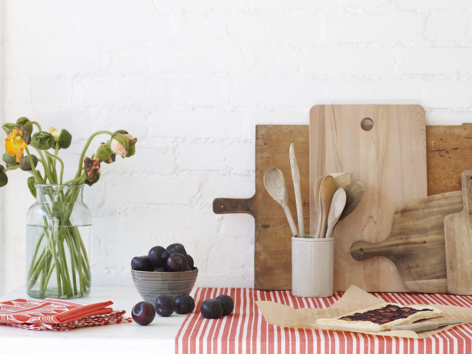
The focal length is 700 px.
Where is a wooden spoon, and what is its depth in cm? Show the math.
Pixel: (297, 190)
Opposite edges: (291, 143), (303, 237)
Size in pixels = √((303 - 291)² + (237 - 143)²) = 95 px
Physical size ≈ 21.6 cm
Depth = focal length × physical size / size in pixels = 700 × 21.6 / 95 = 159.2 cm
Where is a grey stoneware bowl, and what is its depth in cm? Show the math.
Pixel: (163, 283)
Opposite edges: (134, 285), (196, 279)
Size in pixels = √((196 - 134)² + (285 - 279)²) = 62 px
Physical size ≈ 13.0 cm
Depth = focal length × physical size / size in pixels = 700 × 13.0 / 62 = 146.8 cm
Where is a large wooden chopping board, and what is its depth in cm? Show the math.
Pixel: (379, 177)
Opposite edges: (367, 290), (370, 104)
Size in pixels = √((370 - 367)² + (290 - 104)²) = 186 px
Physical size ≈ 44.9 cm
Depth = focal length × physical size / size in pixels = 700 × 44.9 / 186 = 169.0 cm
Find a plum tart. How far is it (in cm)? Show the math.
Pixel: (382, 316)
Opposite edges: (316, 323), (441, 311)
Size in pixels = √((441 - 316)² + (323 - 311)²) = 126 px
Physical size ≈ 24.4 cm
Depth = focal length × physical size / size in pixels = 700 × 24.4 / 126 = 135.6 cm
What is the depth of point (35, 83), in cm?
176.6
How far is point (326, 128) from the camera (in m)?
1.697
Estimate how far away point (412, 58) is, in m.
1.726
